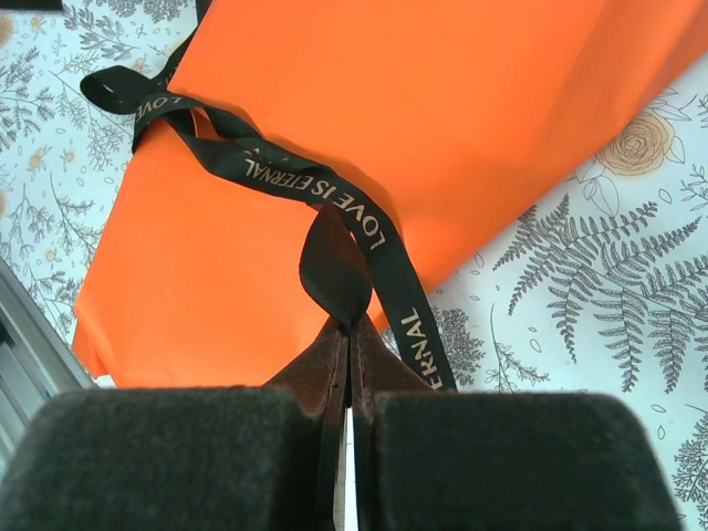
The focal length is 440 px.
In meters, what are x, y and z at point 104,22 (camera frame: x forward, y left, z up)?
(0.390, 0.228, 0.218)

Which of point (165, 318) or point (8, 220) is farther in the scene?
point (8, 220)

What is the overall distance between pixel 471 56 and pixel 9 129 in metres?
0.435

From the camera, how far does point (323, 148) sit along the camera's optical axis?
0.257m

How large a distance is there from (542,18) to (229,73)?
7.42 inches

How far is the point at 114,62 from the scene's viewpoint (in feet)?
1.248

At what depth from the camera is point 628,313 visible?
239 millimetres

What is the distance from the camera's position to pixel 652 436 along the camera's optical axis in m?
0.230

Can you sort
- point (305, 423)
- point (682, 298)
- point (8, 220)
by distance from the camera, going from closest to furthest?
point (305, 423) → point (682, 298) → point (8, 220)

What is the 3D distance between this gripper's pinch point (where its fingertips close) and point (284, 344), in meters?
0.123

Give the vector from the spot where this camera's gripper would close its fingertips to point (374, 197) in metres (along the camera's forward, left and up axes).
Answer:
(0.097, -0.012, 0.057)

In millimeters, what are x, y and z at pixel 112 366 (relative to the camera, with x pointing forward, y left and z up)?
(273, 154, -65)

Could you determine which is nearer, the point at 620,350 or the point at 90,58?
the point at 620,350

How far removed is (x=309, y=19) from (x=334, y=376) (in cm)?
24.5

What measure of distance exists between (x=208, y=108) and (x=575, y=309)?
0.836 feet

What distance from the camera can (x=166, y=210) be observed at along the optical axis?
0.925ft

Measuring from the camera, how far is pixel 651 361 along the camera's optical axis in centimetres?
23.4

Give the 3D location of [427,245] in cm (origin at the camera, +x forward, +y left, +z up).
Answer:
(24.0, -3.9, 1.0)

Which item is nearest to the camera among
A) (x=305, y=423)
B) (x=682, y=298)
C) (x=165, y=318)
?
(x=305, y=423)

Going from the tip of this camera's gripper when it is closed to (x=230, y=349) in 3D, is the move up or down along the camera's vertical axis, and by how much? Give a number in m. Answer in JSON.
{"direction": "down", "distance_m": 0.033}

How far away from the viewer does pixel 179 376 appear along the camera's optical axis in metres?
0.267

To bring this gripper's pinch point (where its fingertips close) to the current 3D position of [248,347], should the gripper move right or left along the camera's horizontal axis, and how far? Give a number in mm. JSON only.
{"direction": "left", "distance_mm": 64}

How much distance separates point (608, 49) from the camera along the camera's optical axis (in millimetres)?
212

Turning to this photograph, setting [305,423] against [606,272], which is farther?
[606,272]

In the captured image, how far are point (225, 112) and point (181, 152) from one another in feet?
0.133

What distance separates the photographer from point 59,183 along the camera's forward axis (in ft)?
1.260

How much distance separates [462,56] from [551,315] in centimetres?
15.2
